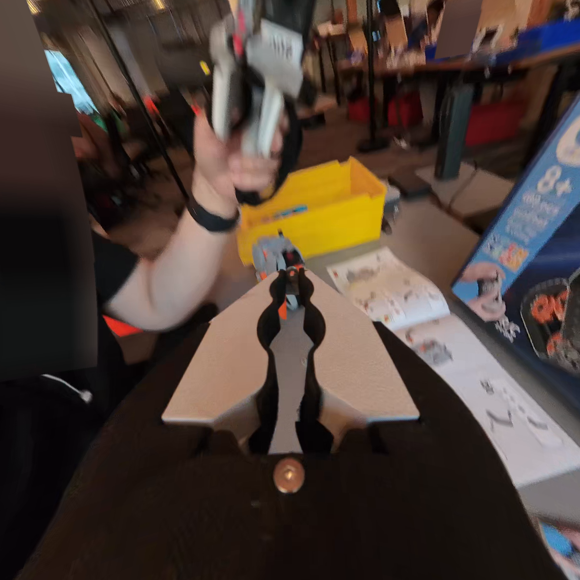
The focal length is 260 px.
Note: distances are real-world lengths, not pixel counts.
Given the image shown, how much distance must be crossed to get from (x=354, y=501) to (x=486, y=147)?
3.322 meters

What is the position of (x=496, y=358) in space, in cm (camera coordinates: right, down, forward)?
(24.2, 8.0, 30.0)

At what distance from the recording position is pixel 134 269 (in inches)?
14.94

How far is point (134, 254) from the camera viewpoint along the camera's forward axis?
15.48 inches

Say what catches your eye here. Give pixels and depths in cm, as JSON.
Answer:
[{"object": "blue box", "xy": [537, 252], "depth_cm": 26.3}, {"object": "open manual", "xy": [403, 295], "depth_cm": 37.8}, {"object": "bench", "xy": [420, 245], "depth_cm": 48.6}, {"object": "bin", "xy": [336, 218], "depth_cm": 48.5}]

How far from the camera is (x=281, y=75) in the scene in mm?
164

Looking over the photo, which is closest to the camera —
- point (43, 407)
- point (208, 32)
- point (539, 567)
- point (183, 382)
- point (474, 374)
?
point (539, 567)

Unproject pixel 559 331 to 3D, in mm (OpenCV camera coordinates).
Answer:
(258, 40, 244)

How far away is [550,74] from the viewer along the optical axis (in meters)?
2.830

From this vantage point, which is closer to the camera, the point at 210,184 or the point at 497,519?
the point at 497,519

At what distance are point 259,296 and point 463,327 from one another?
328 millimetres

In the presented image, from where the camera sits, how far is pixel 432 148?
2.677 meters

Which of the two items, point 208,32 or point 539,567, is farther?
point 208,32

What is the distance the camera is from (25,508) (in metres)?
0.218

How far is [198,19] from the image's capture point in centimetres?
500.1

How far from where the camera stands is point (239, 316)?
0.098 m

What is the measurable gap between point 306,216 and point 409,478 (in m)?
0.457

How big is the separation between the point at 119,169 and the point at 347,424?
391.8 cm
